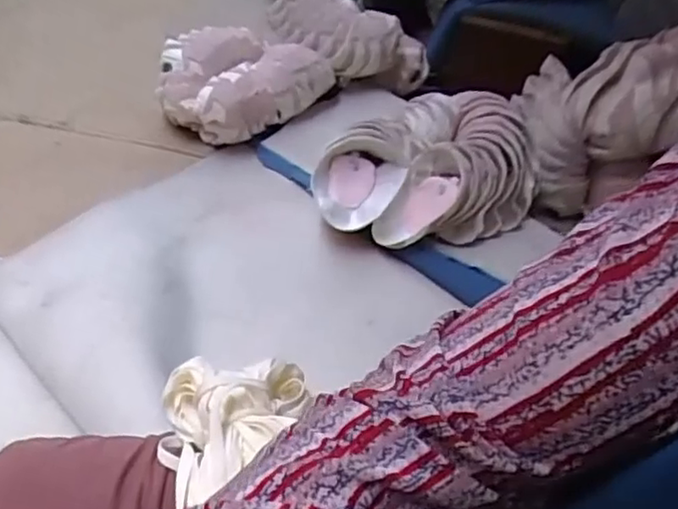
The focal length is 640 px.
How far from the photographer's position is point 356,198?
1.202m

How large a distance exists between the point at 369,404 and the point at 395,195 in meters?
0.994

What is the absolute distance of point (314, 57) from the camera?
4.958 ft

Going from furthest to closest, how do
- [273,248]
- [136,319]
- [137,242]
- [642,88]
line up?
[642,88], [273,248], [137,242], [136,319]

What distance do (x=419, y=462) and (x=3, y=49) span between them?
1811mm

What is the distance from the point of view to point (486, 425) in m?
0.210

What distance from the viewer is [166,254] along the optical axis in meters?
1.030

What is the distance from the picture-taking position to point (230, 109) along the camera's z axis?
53.88 inches

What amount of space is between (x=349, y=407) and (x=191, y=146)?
1.291m

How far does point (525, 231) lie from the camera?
129.2cm

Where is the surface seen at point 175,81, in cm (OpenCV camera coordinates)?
(-37.1, -39.1, 141.5)

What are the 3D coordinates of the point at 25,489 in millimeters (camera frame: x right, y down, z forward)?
(-206, 155, 401)

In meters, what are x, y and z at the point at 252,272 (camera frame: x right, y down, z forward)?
(-0.147, 0.031, 1.074)

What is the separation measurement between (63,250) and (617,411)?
90.2 centimetres

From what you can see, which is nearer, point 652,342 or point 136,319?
point 652,342

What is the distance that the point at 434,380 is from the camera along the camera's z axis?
0.218m

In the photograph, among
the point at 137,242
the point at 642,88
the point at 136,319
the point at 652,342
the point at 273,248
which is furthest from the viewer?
the point at 642,88

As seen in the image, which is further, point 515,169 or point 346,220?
point 515,169

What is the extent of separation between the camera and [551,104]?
1385 millimetres

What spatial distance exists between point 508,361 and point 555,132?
4.270 feet

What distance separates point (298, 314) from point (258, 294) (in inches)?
2.94

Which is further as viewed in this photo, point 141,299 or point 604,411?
point 141,299

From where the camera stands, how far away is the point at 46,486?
0.400m
